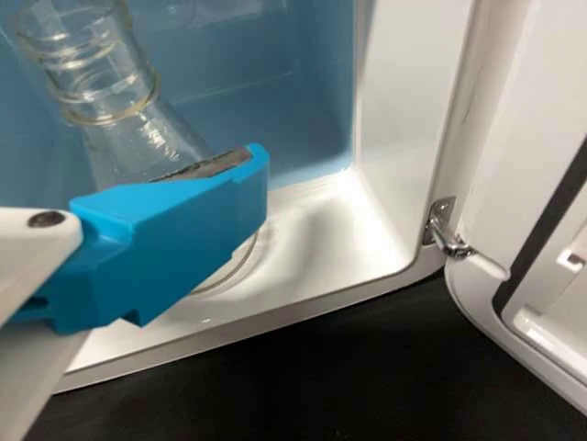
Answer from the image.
Q1. What is the true 3D distance from point 540,29 to point 451,252? (Unit: centimeters) Answer in JSON.
A1. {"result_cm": 10.3}

Q2. Is the distance from the camera to point 540,29 smaller than the distance from the camera to point 326,202? Answer in JSON.
A2. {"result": true}

Q3. Is point 508,149 at less than 9 cm from the camera? Answer in JSON.
A3. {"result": false}

Q4. Give me the depth of point 451,252. (Unit: centimeters) Answer in JSON.
A4. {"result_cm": 19.0}

Q5. distance camera point 541,400
(Unit: centimeters) Answer in JSON.
A5. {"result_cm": 19.0}

